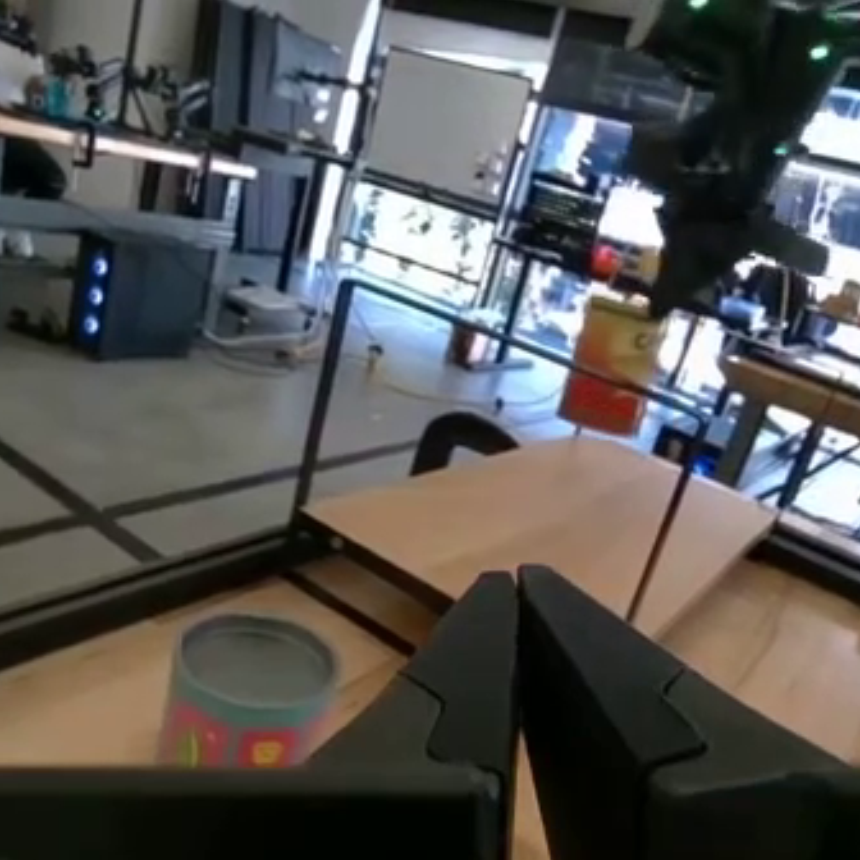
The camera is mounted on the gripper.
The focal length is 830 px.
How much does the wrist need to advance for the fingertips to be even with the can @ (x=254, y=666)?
18 centimetres.

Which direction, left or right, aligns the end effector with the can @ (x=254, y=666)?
Left.

